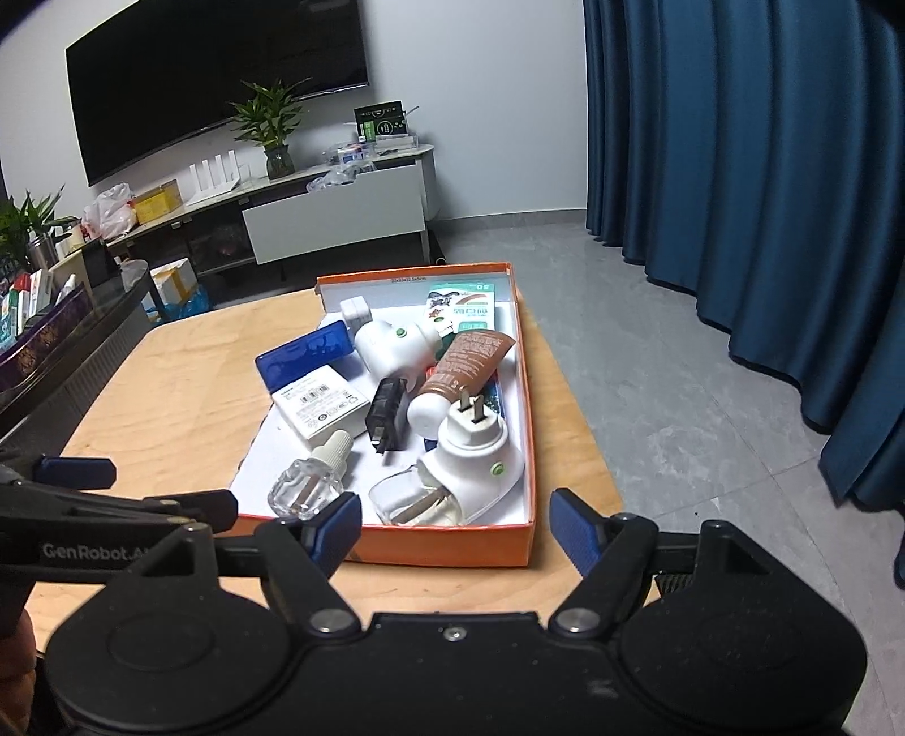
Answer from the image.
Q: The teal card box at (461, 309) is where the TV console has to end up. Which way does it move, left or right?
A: right
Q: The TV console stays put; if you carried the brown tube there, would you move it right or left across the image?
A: left
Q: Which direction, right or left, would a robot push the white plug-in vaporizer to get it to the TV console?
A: left
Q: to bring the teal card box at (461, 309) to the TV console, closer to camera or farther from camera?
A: farther
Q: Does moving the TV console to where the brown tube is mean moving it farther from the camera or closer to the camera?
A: closer
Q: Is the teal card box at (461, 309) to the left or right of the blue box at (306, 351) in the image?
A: right
